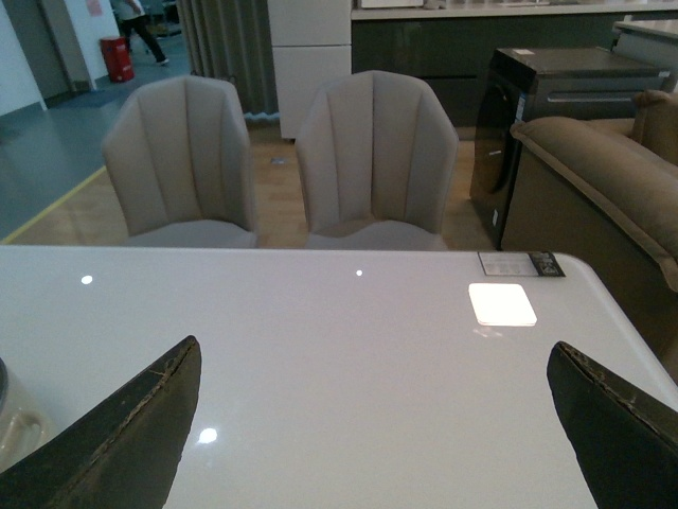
Is point (268, 478) or point (57, 439) the nearer one? Answer in a sentence.
It looks like point (57, 439) is nearer.
Compute the depth of point (82, 487) in camera coordinates. Answer in a sentence.
I'd say 6.0 cm.
At what distance from the camera does point (561, 336) appear? Tell me briefly.
Close to 61.0 cm.
which one is more distant point (264, 481) or point (385, 332)
Answer in a sentence.
I think point (385, 332).
